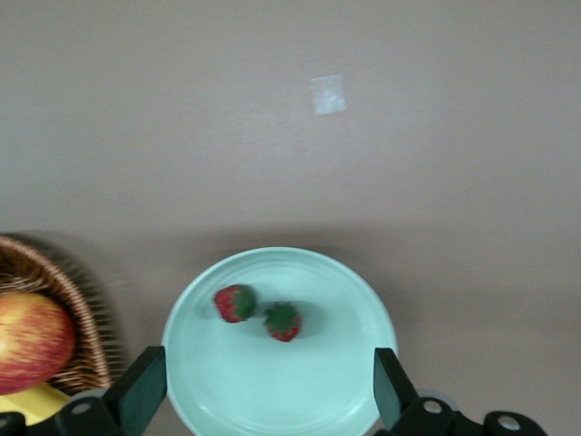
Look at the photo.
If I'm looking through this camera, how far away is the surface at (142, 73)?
29.3 centimeters.
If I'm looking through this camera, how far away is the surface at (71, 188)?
30.5 centimeters.
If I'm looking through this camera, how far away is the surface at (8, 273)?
30.4 centimeters.
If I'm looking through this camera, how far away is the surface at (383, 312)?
28.9 centimeters.
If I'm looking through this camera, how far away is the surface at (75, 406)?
10.3 centimeters.
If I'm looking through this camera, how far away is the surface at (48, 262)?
27.6 centimeters.
